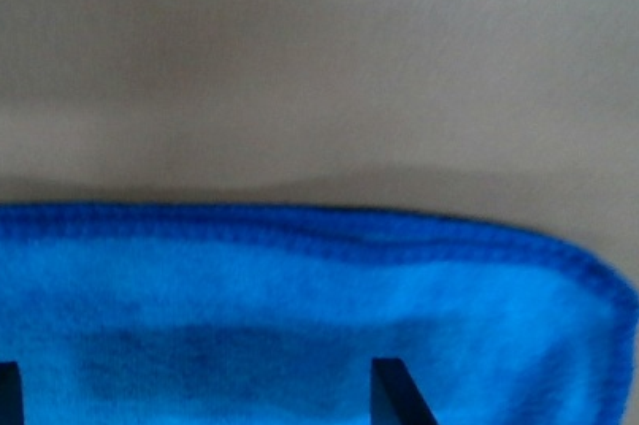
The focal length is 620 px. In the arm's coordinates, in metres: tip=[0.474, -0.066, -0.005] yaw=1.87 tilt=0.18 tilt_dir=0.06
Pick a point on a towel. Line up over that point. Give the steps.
Towel: pixel (192, 344)
Where the gripper would land: (196, 372)
Error right in the picture ≈ -0.001 m
Error up in the picture ≈ 0.009 m
Picture right, in the arm's axes = (cos(yaw), sin(yaw)) = (cos(1.87), sin(1.87)) = (-0.295, 0.956)
Picture up, in the arm's axes = (-sin(yaw), cos(yaw)) = (-0.956, -0.295)
Move = error right × picture right + error up × picture up = -0.001 × (-0.295, 0.956) + 0.009 × (-0.956, -0.295) = (-0.008, -0.004) m
Goal = tip + move = (0.474, -0.066) + (-0.008, -0.004) = (0.466, -0.070) m
Distance to move = √((-0.008)² + (-0.004)²) = 0.009 m
Lined up to begin with (within 0.02 m)? 0.009 < 0.02, so yes
